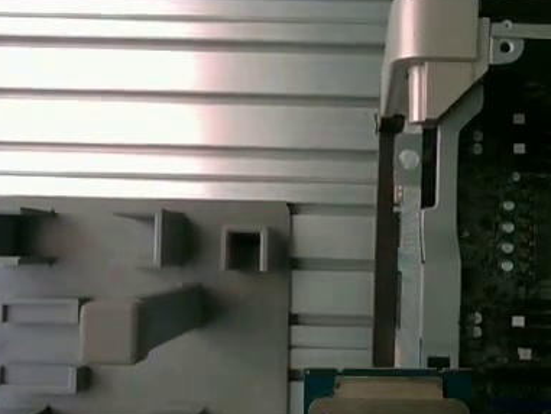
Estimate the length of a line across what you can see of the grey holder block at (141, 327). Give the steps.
Real size ~ 2.9 cm
Edge pixels: (137, 299), (146, 357)
Size in pixels = sqrt((146 - 137)**2 + (357 - 299)**2) = 59 px
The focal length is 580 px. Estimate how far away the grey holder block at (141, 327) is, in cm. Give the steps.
Distance = focal length * real size / size in pixels = 580 * 2.9 / 59 = 28.5 cm
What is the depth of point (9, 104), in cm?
42.3
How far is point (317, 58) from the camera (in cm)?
42.4
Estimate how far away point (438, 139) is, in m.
0.264
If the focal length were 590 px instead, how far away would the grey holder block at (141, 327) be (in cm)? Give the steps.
Distance = focal length * real size / size in pixels = 590 * 2.9 / 59 = 29.0 cm
